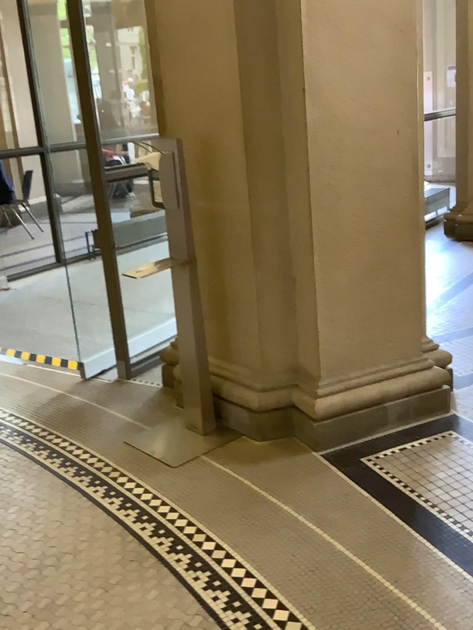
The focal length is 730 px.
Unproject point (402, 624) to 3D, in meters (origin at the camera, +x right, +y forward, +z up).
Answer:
(0.48, 2.12, -0.88)

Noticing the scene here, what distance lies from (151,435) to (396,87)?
6.23 ft

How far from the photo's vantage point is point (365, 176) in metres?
3.04

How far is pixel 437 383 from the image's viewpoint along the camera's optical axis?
3.39 m

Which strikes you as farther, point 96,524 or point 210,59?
point 210,59

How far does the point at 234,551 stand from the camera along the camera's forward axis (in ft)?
8.25

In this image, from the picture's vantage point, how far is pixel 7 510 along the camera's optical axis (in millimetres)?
2901

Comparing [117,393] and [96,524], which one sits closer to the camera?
[96,524]

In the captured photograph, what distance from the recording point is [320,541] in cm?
253

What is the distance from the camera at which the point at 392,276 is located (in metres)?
3.28

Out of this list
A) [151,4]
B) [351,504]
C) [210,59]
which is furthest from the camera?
[151,4]

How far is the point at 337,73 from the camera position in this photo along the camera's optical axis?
2840mm

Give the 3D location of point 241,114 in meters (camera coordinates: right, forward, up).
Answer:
(0.02, 3.02, 0.83)

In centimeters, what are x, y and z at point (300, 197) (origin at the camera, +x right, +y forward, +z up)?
(26, 299, 48)

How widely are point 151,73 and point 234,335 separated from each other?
127cm

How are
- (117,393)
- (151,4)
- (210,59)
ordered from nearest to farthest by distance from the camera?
(210,59), (151,4), (117,393)

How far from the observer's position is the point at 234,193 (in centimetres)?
316

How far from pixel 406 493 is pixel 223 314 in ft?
3.85

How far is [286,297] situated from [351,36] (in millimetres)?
1105

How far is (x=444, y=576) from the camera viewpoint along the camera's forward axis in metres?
2.30

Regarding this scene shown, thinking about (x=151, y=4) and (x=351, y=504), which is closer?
(x=351, y=504)

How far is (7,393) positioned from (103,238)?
1.00 metres

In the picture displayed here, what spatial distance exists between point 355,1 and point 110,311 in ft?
6.85
